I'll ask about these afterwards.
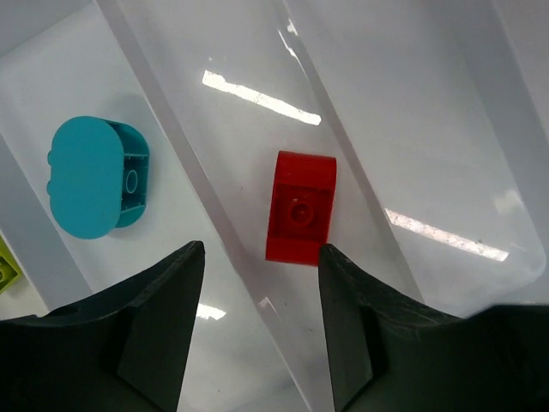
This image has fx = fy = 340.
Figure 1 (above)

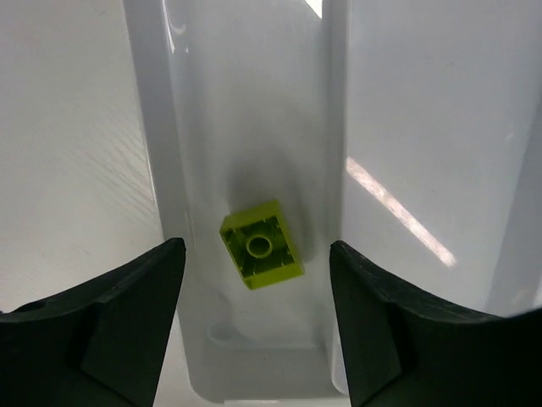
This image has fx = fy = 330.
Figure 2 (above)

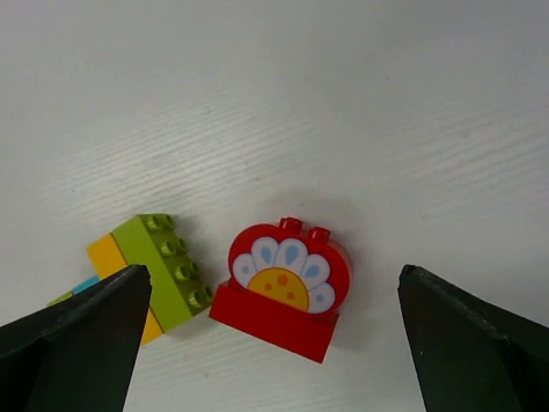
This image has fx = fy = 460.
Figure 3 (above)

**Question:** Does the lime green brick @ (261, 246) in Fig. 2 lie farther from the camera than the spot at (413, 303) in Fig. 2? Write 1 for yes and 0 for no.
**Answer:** 1

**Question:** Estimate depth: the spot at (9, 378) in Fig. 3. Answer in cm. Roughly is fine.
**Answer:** 7

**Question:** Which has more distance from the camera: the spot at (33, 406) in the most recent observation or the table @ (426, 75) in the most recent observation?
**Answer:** table @ (426, 75) in the most recent observation

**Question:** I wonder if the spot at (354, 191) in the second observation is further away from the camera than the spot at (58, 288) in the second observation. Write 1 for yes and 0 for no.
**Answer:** 0

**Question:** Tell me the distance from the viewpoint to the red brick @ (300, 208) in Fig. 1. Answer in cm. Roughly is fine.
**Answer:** 18

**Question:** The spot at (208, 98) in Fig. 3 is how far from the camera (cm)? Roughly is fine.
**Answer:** 27

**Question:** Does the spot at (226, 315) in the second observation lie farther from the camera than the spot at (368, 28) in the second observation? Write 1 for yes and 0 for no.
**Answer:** 1

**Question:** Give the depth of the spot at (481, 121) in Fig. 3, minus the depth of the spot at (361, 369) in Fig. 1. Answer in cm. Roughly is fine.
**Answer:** 16

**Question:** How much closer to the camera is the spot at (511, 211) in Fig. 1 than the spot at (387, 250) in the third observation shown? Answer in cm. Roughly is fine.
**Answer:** 6

